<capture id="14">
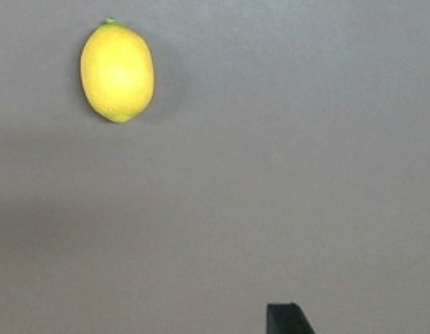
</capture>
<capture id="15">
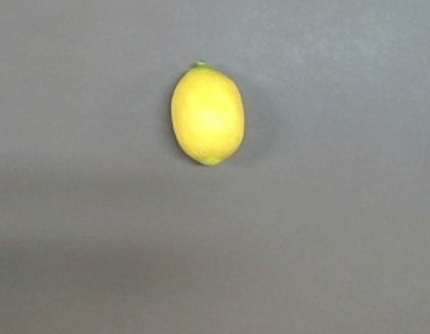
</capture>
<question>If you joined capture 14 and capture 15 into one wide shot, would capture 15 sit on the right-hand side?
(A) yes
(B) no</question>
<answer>(B)</answer>
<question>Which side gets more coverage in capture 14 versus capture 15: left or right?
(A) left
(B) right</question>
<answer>(B)</answer>
